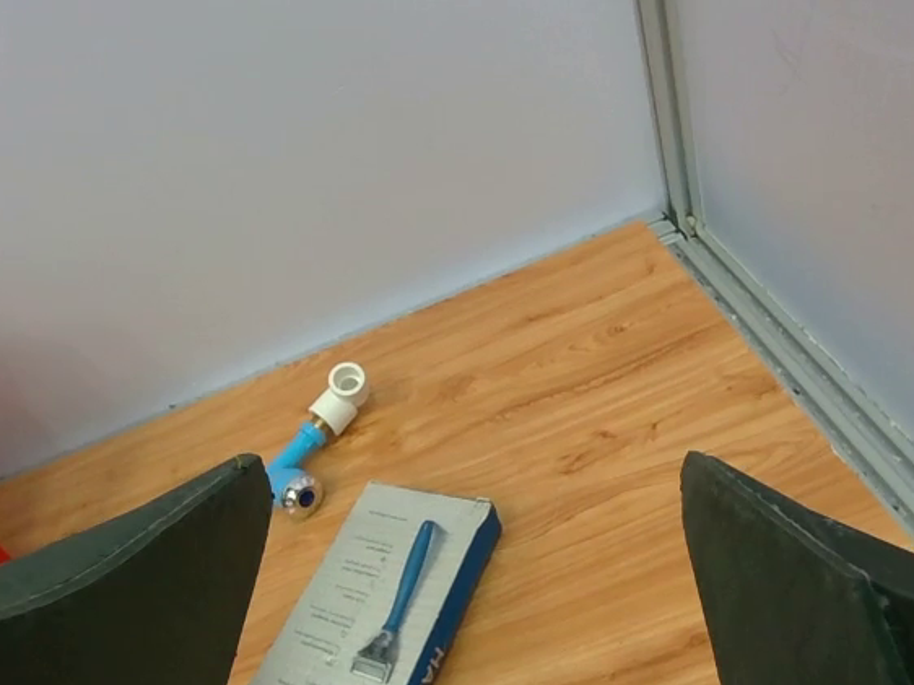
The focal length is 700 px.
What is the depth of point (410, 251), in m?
0.754
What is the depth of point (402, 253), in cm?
75.3
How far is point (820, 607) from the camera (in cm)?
8.7
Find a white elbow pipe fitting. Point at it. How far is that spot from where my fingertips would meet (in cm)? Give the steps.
Where the fingertips would meet: at (446, 471), depth ≈ 14.9 cm
White elbow pipe fitting: at (335, 407), depth ≈ 64.2 cm
Forward = object depth - fingertip depth = 64.2 - 14.9 = 49.3 cm
Right of the fingertips ≈ -12.1 cm
Down from the fingertips ≈ 0.1 cm
Total distance = √(forward² + right² + down²) = √(49.3² + (-12.1)² + 0.1²) = 50.8 cm
